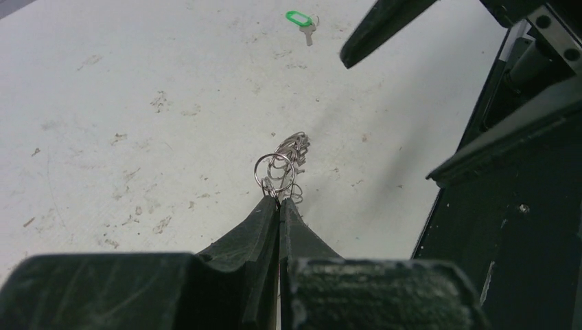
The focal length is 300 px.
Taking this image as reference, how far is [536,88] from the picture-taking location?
1.161ft

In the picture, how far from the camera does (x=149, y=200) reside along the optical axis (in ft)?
1.036

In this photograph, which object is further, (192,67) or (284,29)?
(284,29)

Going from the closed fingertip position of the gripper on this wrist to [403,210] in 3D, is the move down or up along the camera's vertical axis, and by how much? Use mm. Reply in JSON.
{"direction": "down", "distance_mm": 26}

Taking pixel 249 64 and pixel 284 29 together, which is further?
pixel 284 29

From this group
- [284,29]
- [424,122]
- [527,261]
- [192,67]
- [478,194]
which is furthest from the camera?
[284,29]

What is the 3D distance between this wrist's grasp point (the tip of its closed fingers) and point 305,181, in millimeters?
178

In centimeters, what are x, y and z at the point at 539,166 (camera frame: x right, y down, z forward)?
(28.1, -0.2, 32.9)

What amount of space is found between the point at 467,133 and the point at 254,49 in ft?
1.011

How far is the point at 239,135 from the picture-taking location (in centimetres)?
35.8

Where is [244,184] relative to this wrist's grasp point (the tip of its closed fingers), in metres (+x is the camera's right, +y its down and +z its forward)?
(-0.044, 0.000, 0.175)

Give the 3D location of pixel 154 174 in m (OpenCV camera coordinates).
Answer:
(-0.151, 0.007, 0.332)

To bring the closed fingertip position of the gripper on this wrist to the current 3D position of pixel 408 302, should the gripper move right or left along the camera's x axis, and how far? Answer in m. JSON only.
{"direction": "right", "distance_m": 0.017}

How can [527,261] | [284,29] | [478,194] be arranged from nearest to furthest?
1. [527,261]
2. [478,194]
3. [284,29]

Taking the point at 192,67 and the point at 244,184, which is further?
the point at 192,67

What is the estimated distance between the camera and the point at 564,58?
5.52 inches

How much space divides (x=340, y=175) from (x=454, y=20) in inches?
13.65

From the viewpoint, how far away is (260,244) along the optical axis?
86 mm

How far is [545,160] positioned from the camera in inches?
13.11

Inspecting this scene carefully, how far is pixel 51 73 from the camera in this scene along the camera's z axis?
415 millimetres

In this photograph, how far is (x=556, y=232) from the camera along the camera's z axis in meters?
0.292

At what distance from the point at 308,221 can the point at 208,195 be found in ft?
0.359

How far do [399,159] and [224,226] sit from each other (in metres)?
0.207

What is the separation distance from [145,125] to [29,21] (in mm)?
321

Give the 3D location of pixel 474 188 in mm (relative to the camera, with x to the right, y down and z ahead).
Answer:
(200, 21, 318)

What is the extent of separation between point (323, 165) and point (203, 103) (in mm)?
176

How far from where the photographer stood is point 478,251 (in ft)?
0.932
